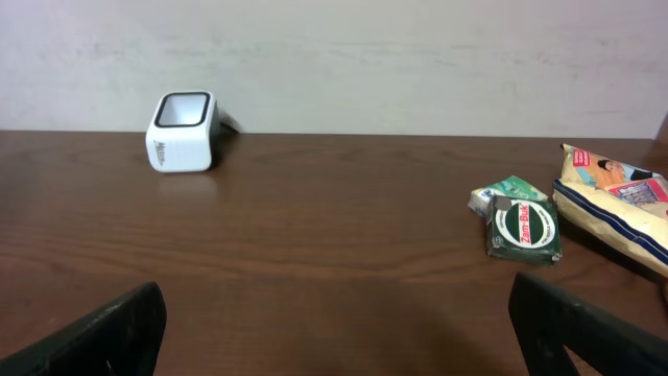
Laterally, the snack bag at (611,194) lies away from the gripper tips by 263 millimeters right.
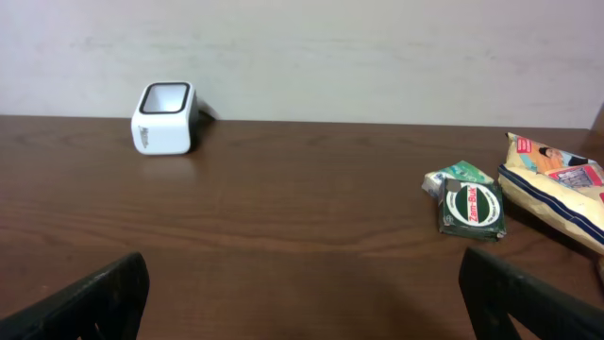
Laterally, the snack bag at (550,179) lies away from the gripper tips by 261 millimeters right.
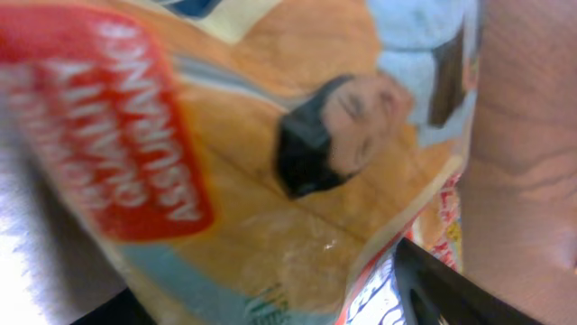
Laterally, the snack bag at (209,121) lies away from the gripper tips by 20 millimeters left.
